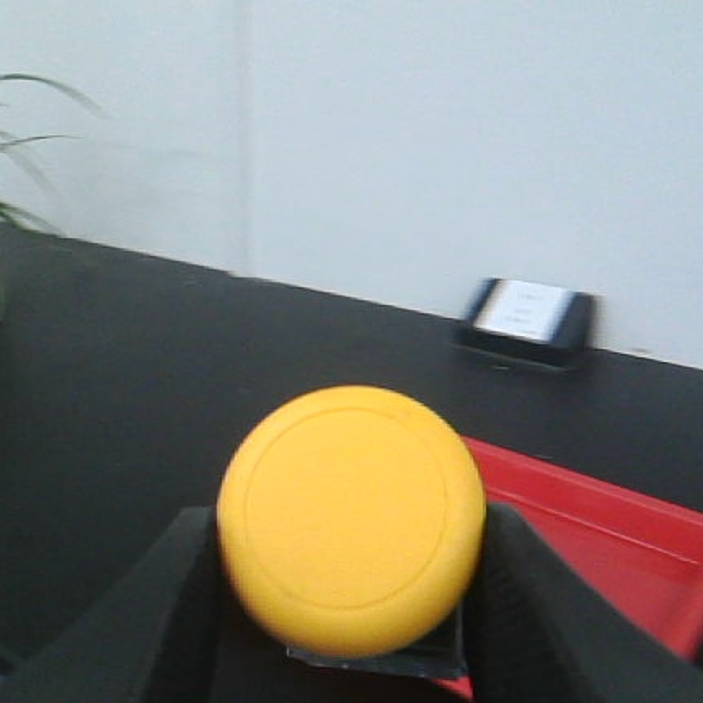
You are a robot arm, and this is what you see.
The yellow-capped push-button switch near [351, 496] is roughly 3.6 cm across.
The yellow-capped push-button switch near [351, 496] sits 11.3 cm from the camera.
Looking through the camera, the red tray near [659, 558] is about 60.5 cm away.
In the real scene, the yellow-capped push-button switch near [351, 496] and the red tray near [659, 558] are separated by 55.9 cm, point to point.
